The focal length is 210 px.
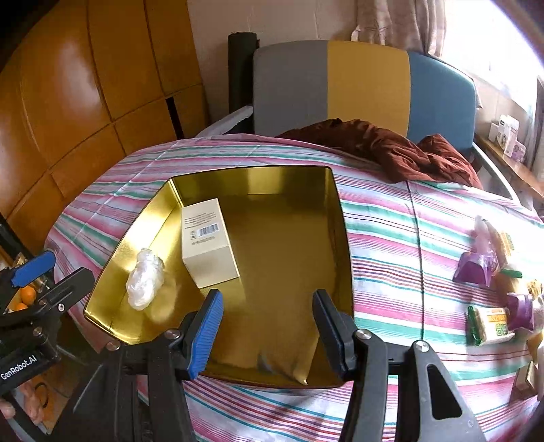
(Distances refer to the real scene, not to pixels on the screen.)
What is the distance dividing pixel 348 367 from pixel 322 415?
0.125 m

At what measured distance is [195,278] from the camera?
0.692 feet

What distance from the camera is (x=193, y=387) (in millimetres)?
154

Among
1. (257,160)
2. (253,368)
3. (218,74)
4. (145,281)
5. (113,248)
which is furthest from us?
(218,74)

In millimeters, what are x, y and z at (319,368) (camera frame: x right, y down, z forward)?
(46, 115, 157)

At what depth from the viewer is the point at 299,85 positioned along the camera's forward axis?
2.765ft

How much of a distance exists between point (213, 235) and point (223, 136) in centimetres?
48.3

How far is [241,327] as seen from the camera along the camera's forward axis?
0.634 feet

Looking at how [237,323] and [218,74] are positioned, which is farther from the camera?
[218,74]

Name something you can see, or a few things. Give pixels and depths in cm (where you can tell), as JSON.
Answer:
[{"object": "green-yellow packet", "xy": [490, 325]}, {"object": "gold tin tray", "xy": [289, 238], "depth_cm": 26.5}, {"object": "cream box", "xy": [207, 245], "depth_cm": 19.6}, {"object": "crumpled white plastic wad", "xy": [145, 281], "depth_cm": 21.2}]

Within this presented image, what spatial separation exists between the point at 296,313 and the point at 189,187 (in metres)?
0.254

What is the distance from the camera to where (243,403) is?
14.2cm

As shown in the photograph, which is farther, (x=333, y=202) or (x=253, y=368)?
(x=333, y=202)

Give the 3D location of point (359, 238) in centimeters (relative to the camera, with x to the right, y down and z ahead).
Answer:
(11.9, 0.1, 25.8)

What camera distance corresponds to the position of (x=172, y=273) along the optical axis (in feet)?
0.810

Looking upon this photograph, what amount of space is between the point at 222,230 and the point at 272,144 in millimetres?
362

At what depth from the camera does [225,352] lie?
17.5cm

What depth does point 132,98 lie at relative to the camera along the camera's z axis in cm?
72.0
